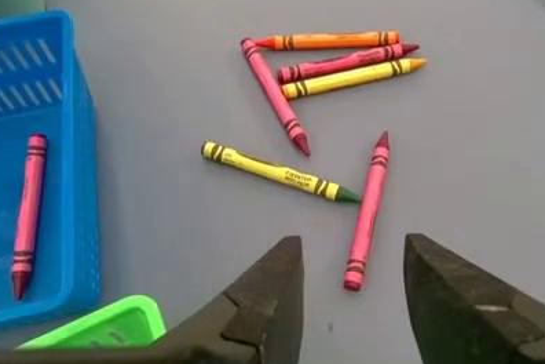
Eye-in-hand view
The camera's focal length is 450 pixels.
how far sideways is the yellow crayon at 220,153 from the tool tip
(Unit: cm) Just the number. Positive means right.
-5.9
Work out where to send the fingers, relative to themselves, to reach the pink crayon at 355,272. (Unit: cm) Just the number. Count right and down and forward as positive.
(1.1, 5.8, 9.2)
What lateral offset separates the red crayon at 33,170 from the gripper's fingertips in cm? Just the number. Positive means right.
-15.7
How much more must the gripper move forward for its fingers to be level with the red crayon at 33,170 in cm? Just the number.
12.8
